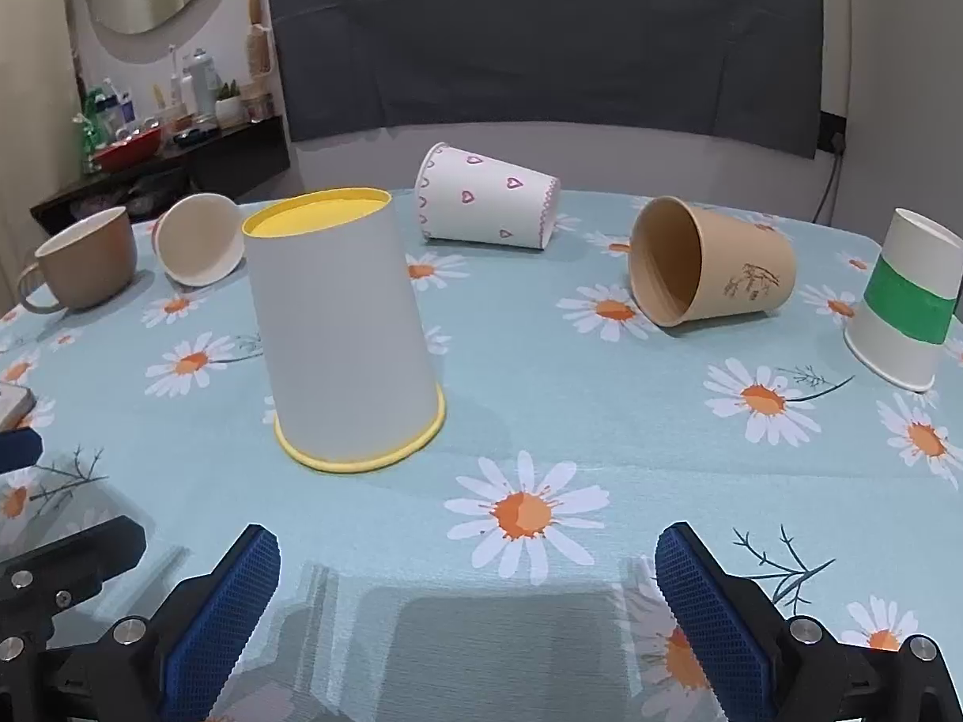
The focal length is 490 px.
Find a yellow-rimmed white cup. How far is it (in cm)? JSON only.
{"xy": [359, 398], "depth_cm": 16.8}
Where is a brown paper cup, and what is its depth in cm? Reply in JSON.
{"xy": [670, 277], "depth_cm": 26.8}
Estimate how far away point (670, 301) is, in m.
0.265
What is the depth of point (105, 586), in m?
0.138
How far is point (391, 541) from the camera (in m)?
0.157
